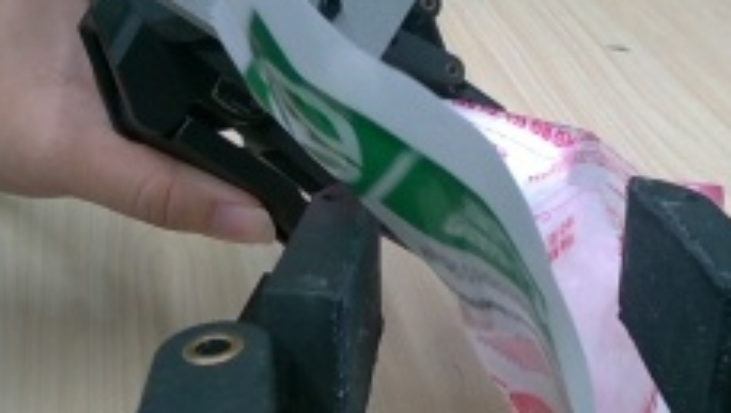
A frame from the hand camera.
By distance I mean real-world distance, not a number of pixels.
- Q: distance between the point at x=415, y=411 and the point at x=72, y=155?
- 15.7 cm
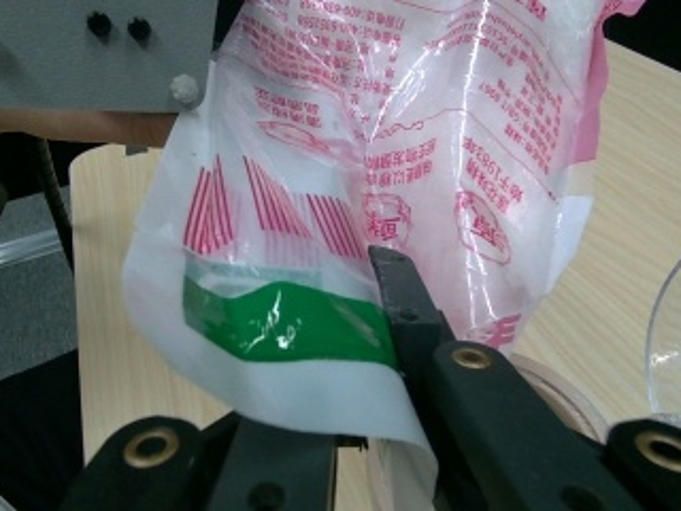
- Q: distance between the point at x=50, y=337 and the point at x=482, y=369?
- 123.4 cm
